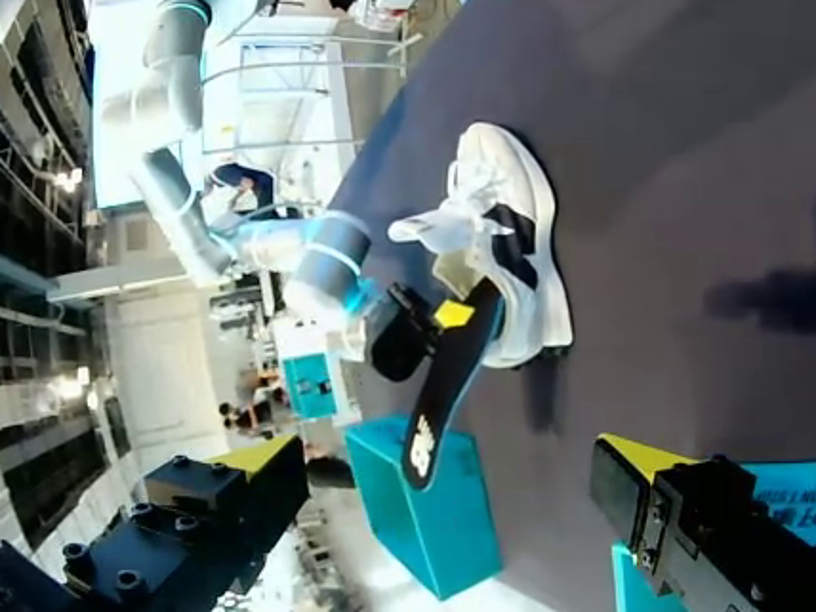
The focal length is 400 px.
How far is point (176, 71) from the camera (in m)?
0.458
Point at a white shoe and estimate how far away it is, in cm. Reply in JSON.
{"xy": [489, 231], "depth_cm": 41.5}
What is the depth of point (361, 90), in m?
2.803
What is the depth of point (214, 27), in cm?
59.0
